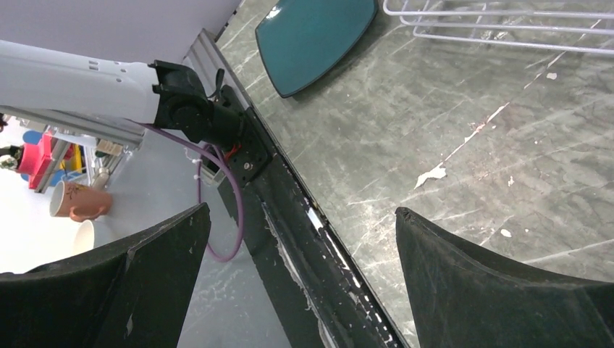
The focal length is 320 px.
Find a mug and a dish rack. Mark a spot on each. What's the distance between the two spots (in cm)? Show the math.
Mug: pixel (80, 202), depth ~ 69.1 cm
Dish rack: pixel (533, 25), depth ~ 28.8 cm
Difference across the image ~ 75.1 cm
Depth difference = 69.1 - 28.8 = 40.3 cm
Total distance = sqrt(difference across the image**2 + depth difference**2) = sqrt(75.1**2 + 40.3**2) = 85.2 cm
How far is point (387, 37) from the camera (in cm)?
38.4
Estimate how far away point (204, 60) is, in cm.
63.8
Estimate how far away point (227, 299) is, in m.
0.448
